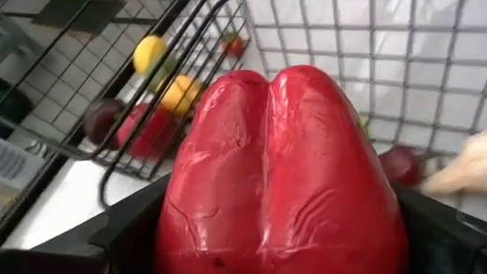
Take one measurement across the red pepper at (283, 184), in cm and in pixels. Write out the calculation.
Physical size ≈ 5.3 cm
Edges: (170, 184), (387, 184)
Apparent size = 387 - 170 = 217 px
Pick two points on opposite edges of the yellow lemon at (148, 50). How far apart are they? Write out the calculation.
Physical size ≈ 5.6 cm
Edges: (134, 65), (161, 38)
Apparent size = sqrt((161 - 134)^2 + (65 - 38)^2) = 38 px
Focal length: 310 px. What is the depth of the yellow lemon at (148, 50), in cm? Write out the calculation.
Distance from the camera = focal length * physical size / apparent size = 310 * 5.6 / 38 = 45.7 cm
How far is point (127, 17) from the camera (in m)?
2.426
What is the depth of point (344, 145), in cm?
7.5
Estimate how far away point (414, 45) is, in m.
0.329
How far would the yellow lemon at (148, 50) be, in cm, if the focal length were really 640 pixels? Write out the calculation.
Distance from the camera = focal length * physical size / apparent size = 640 * 5.6 / 38 = 94.3 cm
